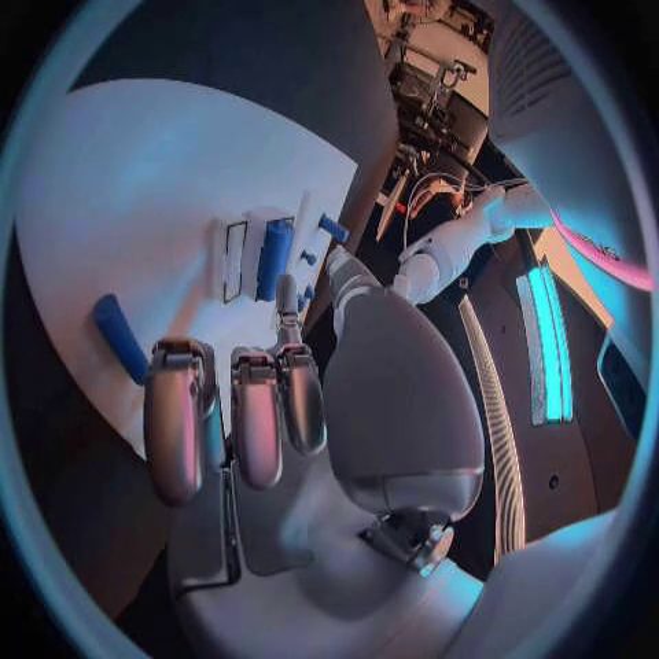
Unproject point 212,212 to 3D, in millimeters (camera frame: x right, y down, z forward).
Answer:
(-74, -60, 98)

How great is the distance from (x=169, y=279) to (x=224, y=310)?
0.068 meters

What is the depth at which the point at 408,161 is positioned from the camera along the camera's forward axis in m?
1.093

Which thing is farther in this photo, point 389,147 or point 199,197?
point 389,147

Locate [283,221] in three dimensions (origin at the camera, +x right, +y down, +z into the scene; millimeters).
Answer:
(-36, -73, 146)

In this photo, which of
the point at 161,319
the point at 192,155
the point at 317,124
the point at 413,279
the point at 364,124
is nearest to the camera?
the point at 192,155

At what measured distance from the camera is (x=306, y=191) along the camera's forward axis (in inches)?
7.31

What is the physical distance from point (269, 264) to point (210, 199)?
0.065 meters

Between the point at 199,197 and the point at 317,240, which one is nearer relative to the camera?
the point at 199,197

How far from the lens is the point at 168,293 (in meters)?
0.092

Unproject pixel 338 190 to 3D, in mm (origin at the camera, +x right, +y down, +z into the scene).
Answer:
(20, -175, 261)

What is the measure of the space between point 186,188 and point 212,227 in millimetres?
31

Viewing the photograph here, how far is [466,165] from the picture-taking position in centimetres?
42.5

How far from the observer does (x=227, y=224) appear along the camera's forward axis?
0.104 m

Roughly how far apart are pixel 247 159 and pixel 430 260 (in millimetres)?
401

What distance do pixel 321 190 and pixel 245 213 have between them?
12.8cm

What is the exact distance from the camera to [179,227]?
81 millimetres

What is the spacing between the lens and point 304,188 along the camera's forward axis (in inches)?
7.03

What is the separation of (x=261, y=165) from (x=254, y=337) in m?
0.172

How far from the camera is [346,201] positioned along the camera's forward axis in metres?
0.331

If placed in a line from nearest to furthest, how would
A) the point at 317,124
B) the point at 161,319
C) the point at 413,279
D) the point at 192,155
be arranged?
the point at 192,155, the point at 161,319, the point at 317,124, the point at 413,279

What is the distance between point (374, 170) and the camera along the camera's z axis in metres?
0.397

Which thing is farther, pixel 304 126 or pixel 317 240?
pixel 317 240
